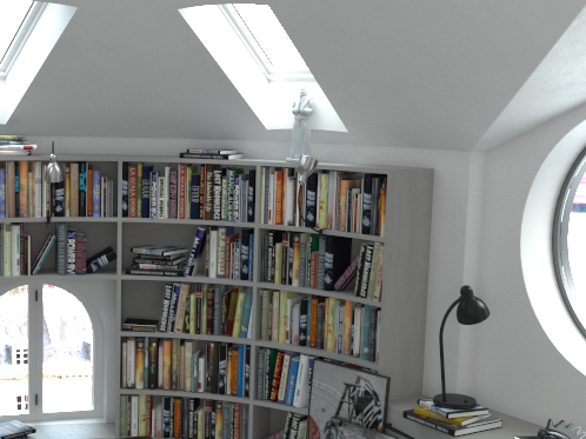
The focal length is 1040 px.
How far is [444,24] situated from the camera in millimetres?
4828

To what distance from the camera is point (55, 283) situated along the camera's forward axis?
23.3ft

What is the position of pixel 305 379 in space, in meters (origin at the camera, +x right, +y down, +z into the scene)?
(0.08, 1.01, 6.59)

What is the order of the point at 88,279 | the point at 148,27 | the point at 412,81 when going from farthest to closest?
1. the point at 88,279
2. the point at 148,27
3. the point at 412,81

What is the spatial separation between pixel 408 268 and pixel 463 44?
169 cm

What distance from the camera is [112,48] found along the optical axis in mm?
6089

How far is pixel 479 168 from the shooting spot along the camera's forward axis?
6.07 meters

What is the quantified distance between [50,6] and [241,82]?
125 centimetres

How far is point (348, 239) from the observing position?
21.5ft

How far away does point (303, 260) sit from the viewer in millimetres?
6542

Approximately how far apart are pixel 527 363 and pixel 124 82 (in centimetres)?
290

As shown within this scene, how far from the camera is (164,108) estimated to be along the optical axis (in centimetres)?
668

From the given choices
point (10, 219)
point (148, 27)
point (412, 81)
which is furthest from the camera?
point (10, 219)

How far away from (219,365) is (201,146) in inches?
57.7

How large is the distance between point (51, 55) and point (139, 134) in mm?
1064

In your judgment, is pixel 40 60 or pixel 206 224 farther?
pixel 206 224

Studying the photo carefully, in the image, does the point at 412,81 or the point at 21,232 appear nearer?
the point at 412,81

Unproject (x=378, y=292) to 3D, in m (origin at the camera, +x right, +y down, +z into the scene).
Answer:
(0.49, 0.43, 6.16)

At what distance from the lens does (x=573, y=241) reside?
25.3 metres

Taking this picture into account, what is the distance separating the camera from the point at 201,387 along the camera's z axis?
685 centimetres

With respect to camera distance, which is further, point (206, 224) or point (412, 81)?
point (206, 224)

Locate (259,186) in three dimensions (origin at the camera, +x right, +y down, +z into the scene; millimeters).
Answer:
(-214, -207, 6579)

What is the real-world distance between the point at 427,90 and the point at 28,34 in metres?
2.44
